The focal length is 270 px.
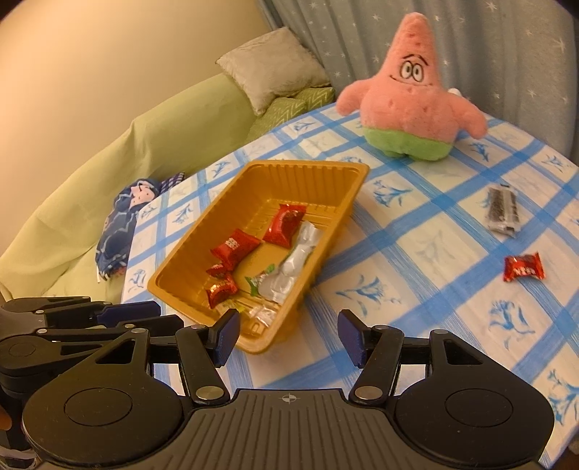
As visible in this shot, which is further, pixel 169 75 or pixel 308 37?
pixel 169 75

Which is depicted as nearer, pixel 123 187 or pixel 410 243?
pixel 410 243

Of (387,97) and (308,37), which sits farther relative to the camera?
(308,37)

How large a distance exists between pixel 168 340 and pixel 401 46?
17.68 inches

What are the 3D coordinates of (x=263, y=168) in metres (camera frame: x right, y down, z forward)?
(-0.041, -0.133, 0.428)

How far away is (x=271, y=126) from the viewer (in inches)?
41.75

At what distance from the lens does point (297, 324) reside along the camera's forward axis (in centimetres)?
29.5

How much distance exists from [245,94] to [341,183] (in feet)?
3.751

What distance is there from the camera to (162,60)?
1111 mm

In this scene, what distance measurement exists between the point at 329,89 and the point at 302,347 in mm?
1072

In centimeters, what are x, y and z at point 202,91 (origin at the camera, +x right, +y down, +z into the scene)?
(-44.8, -82.8, 118.5)

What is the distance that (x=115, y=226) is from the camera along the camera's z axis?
3.394ft

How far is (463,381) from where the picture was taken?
0.054 metres

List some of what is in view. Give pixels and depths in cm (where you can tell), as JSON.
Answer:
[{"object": "green-covered sofa", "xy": [109, 163], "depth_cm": 118.3}, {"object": "red candy", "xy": [524, 266]}, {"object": "orange plastic tray", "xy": [308, 168], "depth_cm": 38.2}, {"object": "pink star plush toy", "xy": [411, 98], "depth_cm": 30.8}, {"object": "dark snack bar", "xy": [502, 210], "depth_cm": 25.8}]

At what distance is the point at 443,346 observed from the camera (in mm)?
74

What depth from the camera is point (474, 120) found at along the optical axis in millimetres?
300

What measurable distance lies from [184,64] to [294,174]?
1.333m

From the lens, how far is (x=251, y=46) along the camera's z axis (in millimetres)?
1065
